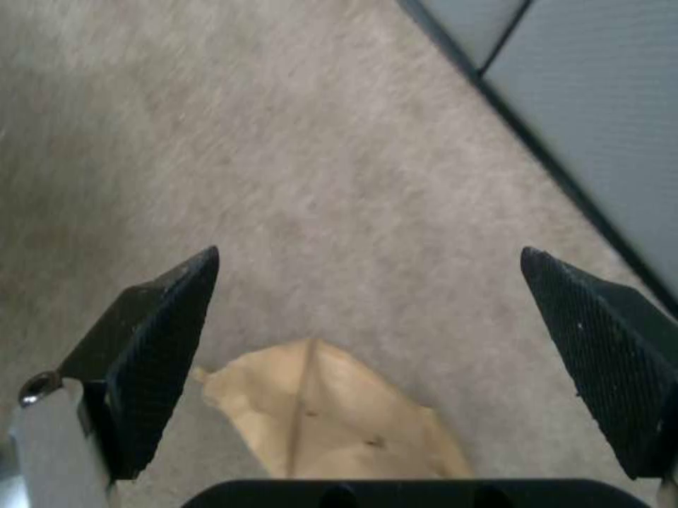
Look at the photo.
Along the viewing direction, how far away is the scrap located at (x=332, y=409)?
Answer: approx. 25.2 cm
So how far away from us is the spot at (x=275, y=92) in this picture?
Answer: approx. 33.2 cm
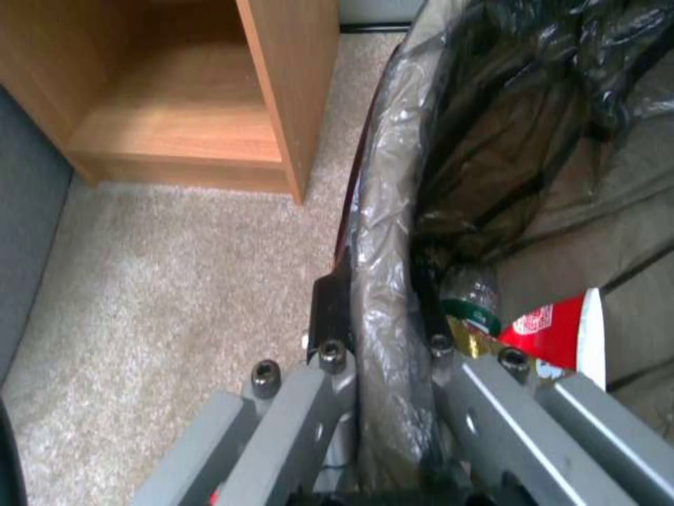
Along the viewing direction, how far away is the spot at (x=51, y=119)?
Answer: approx. 52.7 cm
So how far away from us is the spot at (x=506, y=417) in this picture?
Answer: approx. 7.3 cm
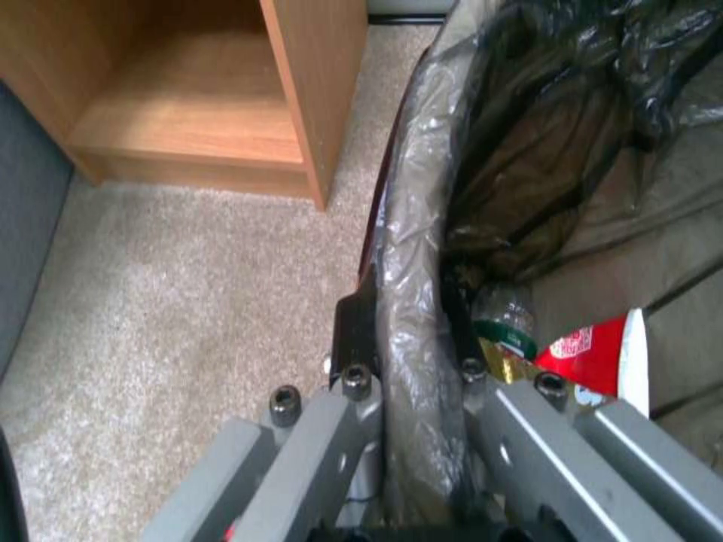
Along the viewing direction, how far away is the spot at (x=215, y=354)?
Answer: approx. 46.2 cm
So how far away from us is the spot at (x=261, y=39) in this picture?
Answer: approx. 57.8 cm
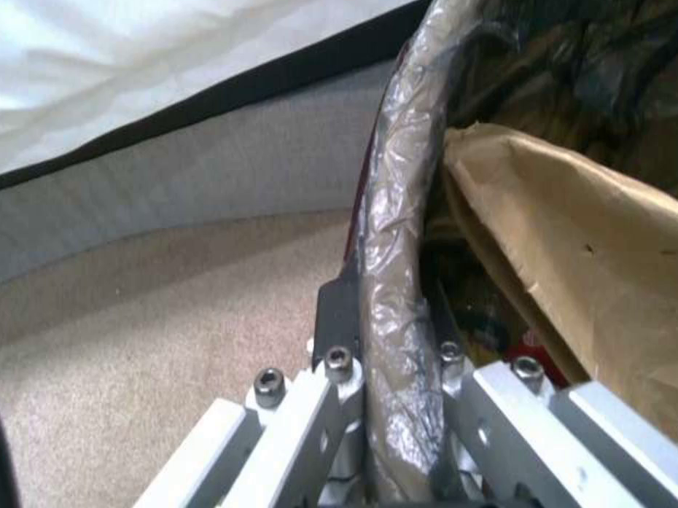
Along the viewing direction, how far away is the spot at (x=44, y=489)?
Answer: approx. 45.4 cm
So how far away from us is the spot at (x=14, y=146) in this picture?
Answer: approx. 31.3 cm
